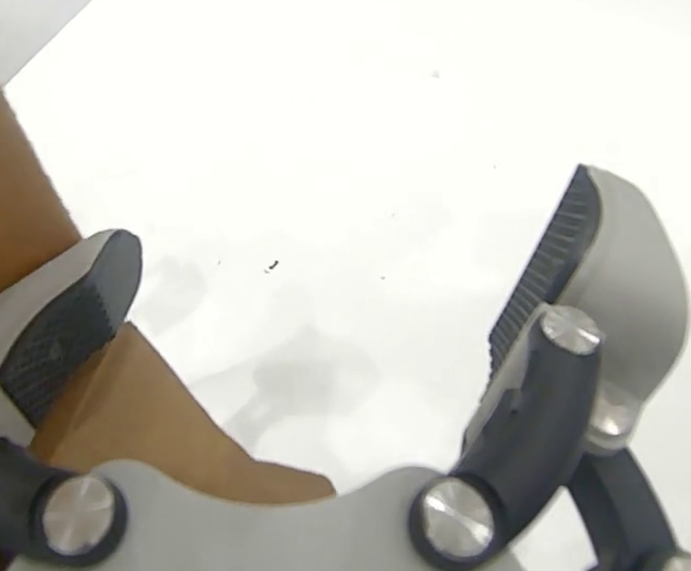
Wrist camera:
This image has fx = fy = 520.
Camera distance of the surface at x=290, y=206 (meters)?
The surface at x=290, y=206 sits about 0.389m away.
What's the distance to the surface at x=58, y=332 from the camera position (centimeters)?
The surface at x=58, y=332 sits about 9.7cm away.
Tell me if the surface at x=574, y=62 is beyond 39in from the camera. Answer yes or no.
No
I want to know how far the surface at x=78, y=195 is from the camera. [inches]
Maybe 17.3in.
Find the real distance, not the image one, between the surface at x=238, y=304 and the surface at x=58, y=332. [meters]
About 0.261m apart.
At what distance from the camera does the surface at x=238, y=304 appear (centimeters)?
I'd say 35.7cm.
